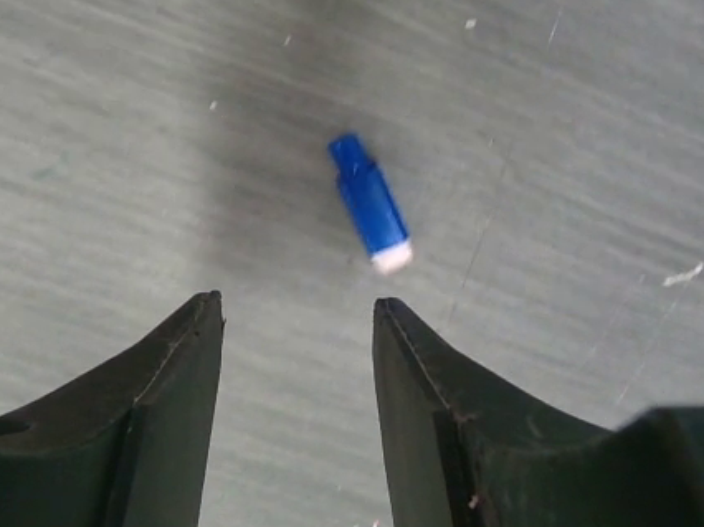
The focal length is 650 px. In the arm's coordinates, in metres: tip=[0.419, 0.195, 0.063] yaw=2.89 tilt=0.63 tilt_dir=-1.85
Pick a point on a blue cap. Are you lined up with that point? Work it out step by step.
Blue cap: pixel (367, 197)
Going straight down, the gripper lands at: (295, 250)
Offset right in the picture ≈ 0.020 m
Offset up in the picture ≈ 0.019 m
Picture right, in the arm's axes = (cos(yaw), sin(yaw)) = (cos(2.89), sin(2.89)) = (-0.969, 0.249)
Picture up, in the arm's axes = (-sin(yaw), cos(yaw)) = (-0.249, -0.969)
Move = offset right × picture right + offset up × picture up = 0.020 × (-0.969, 0.249) + 0.019 × (-0.249, -0.969) = (-0.024, -0.013) m
Goal = tip + move = (0.419, 0.195) + (-0.024, -0.013) = (0.395, 0.182) m
Distance to move = √((-0.024)² + (-0.013)²) = 0.027 m
Lined up (within 0.02 m)? 0.027 ≥ 0.02, so no
